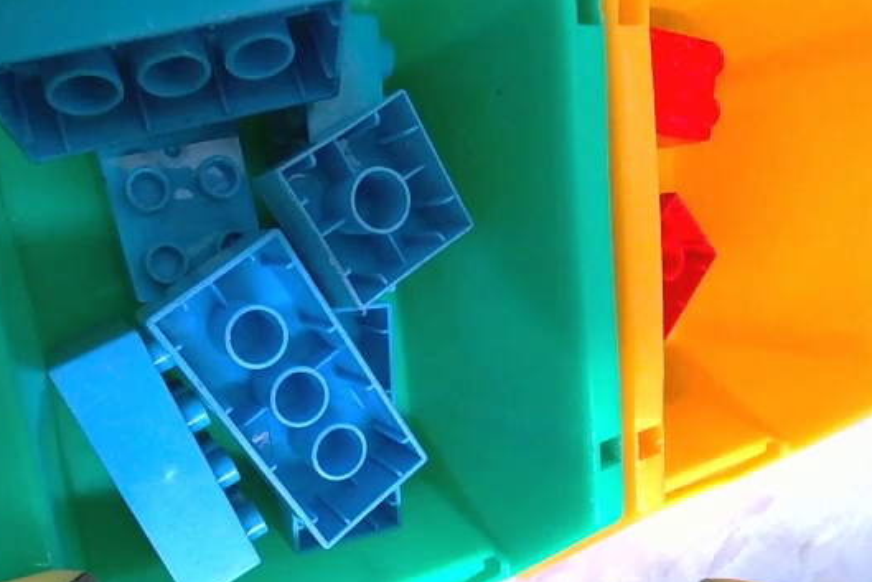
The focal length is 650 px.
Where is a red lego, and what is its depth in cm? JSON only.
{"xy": [688, 65], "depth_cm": 20.6}
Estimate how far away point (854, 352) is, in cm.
20.0
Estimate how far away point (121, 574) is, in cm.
16.1
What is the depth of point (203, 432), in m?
0.154
